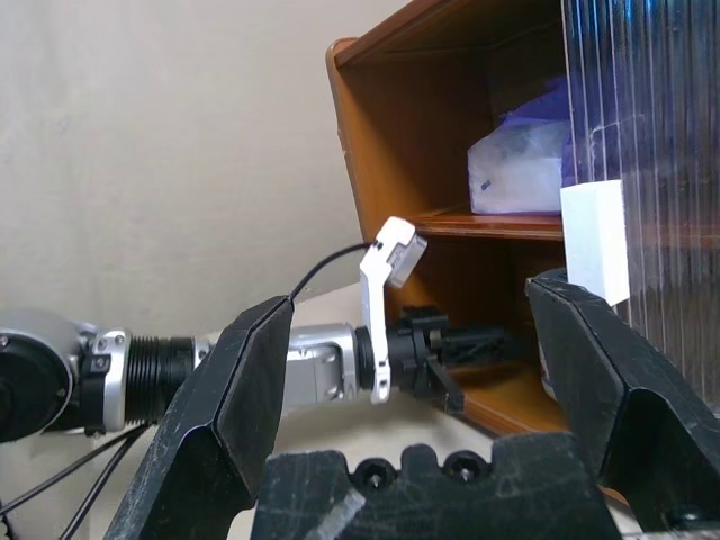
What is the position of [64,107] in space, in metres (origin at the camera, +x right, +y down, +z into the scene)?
(-0.510, -0.283, 0.771)

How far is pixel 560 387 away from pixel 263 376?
0.197ft

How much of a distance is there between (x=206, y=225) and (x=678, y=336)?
85.9 centimetres

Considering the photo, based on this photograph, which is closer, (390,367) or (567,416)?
(567,416)

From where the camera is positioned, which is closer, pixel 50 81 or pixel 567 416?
pixel 567 416

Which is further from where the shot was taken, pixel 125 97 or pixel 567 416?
pixel 125 97

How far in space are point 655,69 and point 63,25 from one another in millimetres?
913

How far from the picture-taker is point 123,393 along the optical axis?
268mm

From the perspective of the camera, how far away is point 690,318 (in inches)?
7.31

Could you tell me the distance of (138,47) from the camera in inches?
32.04

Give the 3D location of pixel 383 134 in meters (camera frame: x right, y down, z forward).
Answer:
(0.024, -0.122, 0.404)

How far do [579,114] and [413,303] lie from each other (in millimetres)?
245

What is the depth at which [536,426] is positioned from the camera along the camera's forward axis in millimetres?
289

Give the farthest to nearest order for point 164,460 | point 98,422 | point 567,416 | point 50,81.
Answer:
point 50,81 → point 98,422 → point 567,416 → point 164,460

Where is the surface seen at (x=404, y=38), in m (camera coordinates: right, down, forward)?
(0.034, -0.162, 0.311)

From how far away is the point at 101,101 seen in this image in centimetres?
79.6

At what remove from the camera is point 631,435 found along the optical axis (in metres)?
0.068

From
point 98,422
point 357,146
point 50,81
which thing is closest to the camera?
point 98,422

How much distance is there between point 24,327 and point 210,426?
9.62 inches

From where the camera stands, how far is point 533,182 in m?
0.268

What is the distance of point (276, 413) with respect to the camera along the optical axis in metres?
0.092

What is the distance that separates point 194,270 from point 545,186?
0.789 m

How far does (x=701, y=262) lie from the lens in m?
0.179
